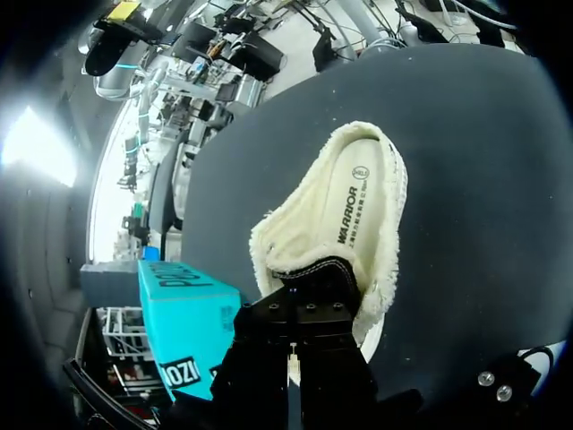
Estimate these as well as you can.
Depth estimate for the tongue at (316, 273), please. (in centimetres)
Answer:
Somewhere near 10.8 cm.
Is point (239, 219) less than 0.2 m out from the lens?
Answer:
no
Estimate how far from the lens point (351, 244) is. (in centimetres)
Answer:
Point (351, 244) sits about 15.2 cm away.
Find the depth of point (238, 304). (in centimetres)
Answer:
I'd estimate 28.7 cm.
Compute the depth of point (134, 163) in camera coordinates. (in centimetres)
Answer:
Estimated at 95.8 cm.
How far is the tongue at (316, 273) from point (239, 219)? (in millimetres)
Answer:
My estimate is 243 mm.
